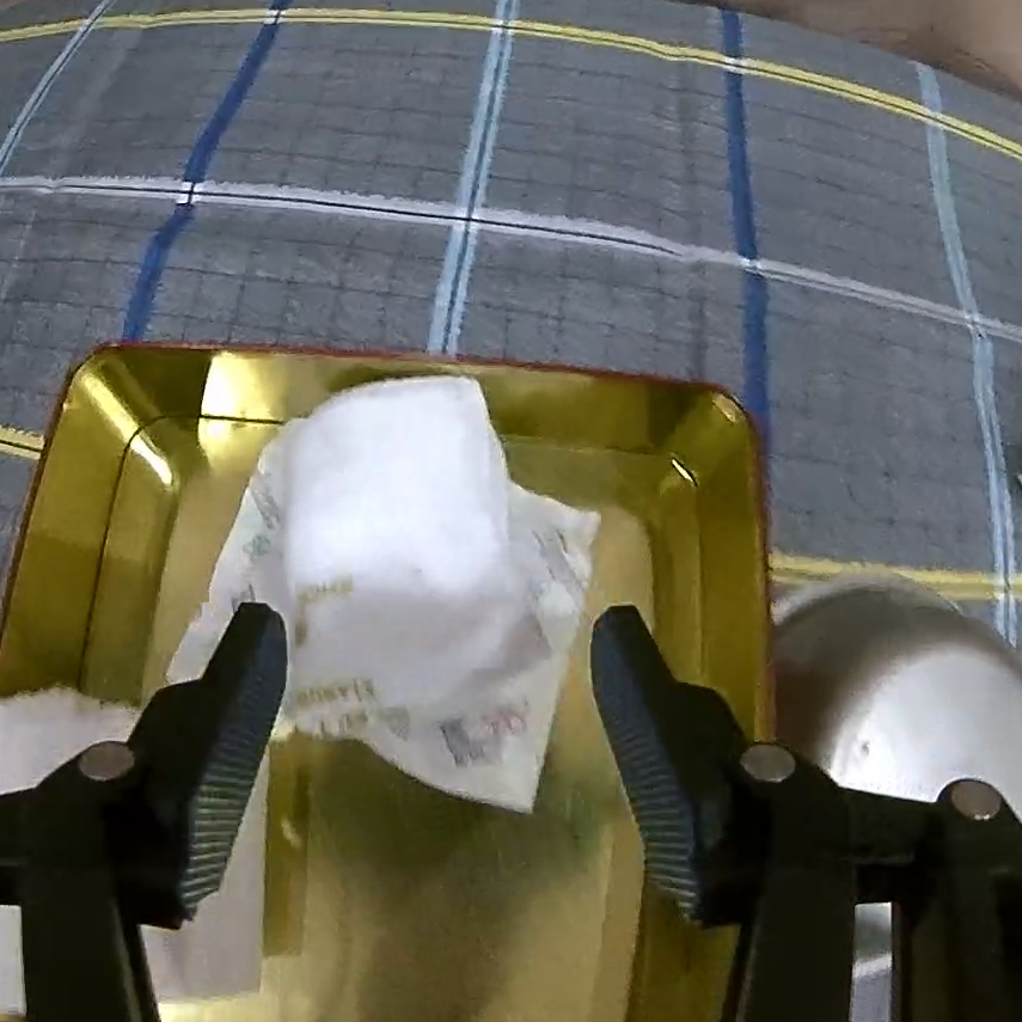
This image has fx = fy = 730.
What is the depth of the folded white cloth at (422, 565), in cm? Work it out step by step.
Real size ≈ 8.4 cm
Endpoints: (350, 738), (488, 408)
Apparent size = sqrt((488 - 350)^2 + (738 - 408)^2) = 358 px
Depth = focal length * real size / apparent size = 730 * 8.4 / 358 = 17.1 cm
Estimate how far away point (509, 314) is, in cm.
23.1
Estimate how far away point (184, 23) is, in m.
0.297
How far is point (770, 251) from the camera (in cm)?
24.3
